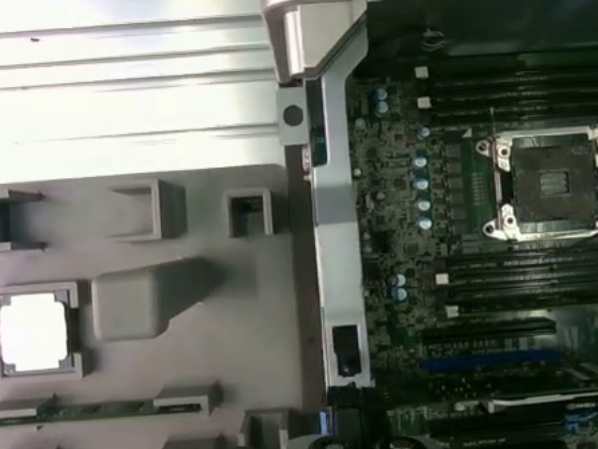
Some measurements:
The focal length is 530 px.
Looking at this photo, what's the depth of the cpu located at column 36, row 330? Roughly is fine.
0.36 m
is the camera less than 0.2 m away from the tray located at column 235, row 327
No
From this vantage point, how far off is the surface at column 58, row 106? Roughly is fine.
0.38 m
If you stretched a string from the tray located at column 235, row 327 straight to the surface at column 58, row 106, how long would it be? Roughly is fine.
0.20 m
